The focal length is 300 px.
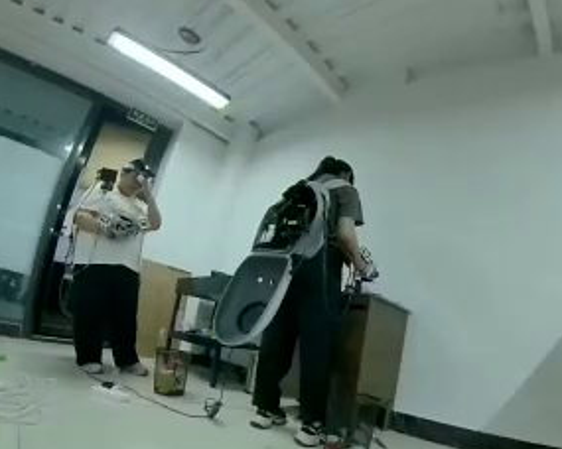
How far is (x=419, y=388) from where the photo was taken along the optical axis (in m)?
1.349

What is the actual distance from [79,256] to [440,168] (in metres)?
2.440

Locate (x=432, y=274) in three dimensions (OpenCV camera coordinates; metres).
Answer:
(0.894, 0.262, 1.605)

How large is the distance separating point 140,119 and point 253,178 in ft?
4.919

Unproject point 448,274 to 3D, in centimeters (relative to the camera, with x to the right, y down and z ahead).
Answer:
(96.1, 24.8, 153.5)

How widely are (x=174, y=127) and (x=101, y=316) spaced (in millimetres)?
2721

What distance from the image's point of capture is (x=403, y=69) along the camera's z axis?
2613mm

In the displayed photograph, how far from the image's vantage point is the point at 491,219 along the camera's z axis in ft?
4.878

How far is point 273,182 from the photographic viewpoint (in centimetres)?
324.3

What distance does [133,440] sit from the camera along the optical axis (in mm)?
861

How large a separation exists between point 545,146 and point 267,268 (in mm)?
1757

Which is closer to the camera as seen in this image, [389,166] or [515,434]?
[515,434]

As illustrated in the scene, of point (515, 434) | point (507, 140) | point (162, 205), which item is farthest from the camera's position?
point (162, 205)

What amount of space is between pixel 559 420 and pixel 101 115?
188.88 inches

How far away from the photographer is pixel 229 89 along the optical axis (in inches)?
138.27

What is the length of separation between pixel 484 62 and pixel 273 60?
1876 mm

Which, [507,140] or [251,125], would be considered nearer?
[507,140]

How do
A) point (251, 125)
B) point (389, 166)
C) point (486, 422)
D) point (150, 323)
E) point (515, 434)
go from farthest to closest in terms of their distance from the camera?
point (251, 125) > point (150, 323) > point (389, 166) > point (486, 422) > point (515, 434)

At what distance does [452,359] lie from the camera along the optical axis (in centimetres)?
129.7

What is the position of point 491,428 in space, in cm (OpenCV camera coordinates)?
(102.3, 94.9, 97.0)

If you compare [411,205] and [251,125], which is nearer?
[411,205]

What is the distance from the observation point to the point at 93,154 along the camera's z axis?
336.6cm

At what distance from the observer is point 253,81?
333.6 cm
